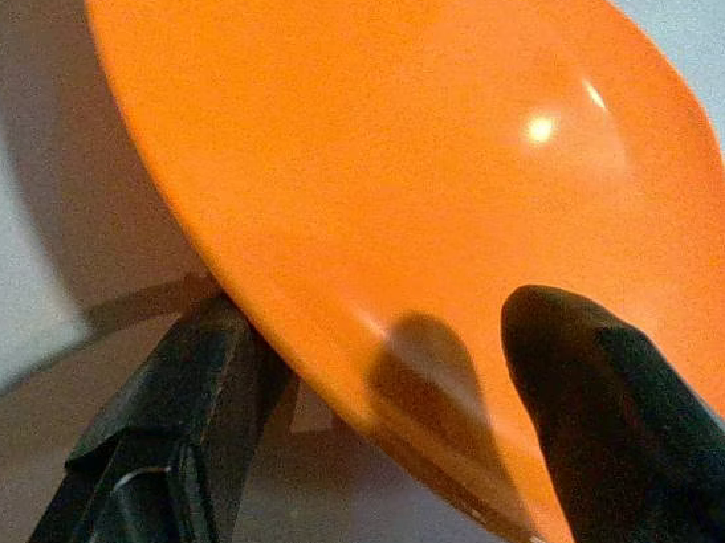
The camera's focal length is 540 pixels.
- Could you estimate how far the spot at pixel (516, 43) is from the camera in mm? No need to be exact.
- About 180mm.
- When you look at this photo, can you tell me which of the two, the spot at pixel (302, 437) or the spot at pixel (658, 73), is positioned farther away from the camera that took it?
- The spot at pixel (658, 73).
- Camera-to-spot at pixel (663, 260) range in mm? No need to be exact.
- About 176mm.
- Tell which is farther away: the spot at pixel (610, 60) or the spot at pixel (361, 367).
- The spot at pixel (610, 60).
